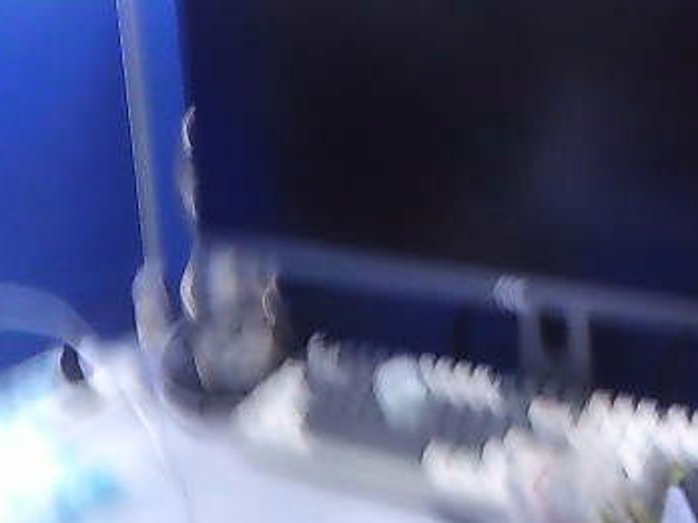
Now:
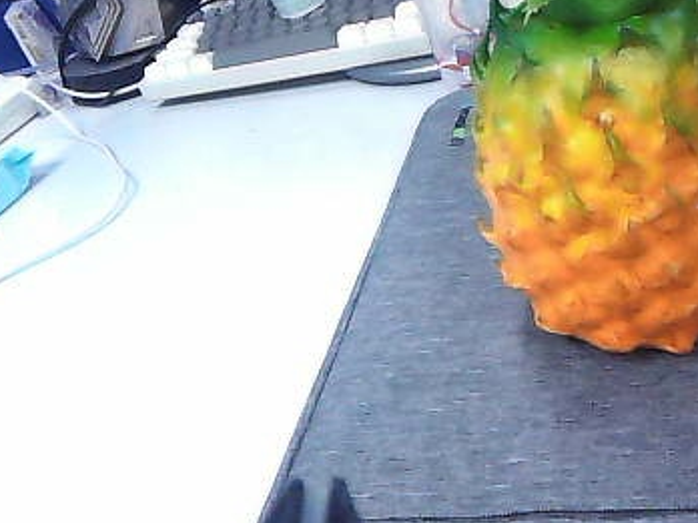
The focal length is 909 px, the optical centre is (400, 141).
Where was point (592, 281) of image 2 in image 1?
out of view
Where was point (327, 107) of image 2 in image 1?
out of view
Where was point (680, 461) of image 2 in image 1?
out of view
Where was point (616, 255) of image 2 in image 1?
out of view
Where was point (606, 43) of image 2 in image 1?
out of view
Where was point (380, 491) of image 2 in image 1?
out of view
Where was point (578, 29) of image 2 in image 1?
out of view
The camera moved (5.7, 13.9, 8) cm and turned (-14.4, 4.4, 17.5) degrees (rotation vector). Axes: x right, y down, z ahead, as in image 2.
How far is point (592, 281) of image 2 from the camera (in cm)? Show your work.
Match in image 1: out of view, so can't triangulate
Estimated depth ~ 30.3 cm
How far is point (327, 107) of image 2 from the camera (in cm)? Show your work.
Match in image 1: out of view, so can't triangulate
Estimated depth ~ 67.9 cm
